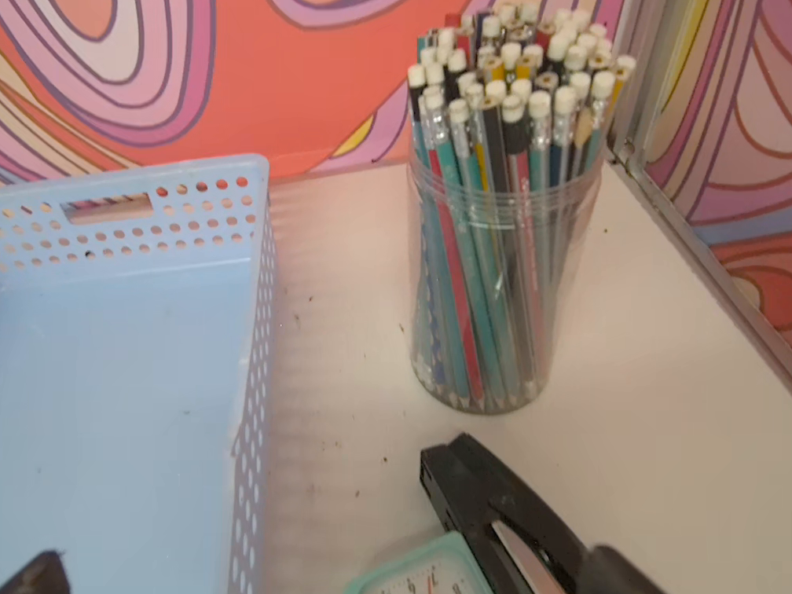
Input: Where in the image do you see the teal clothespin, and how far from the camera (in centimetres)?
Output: This image doesn't seem to have a teal clothespin in it.
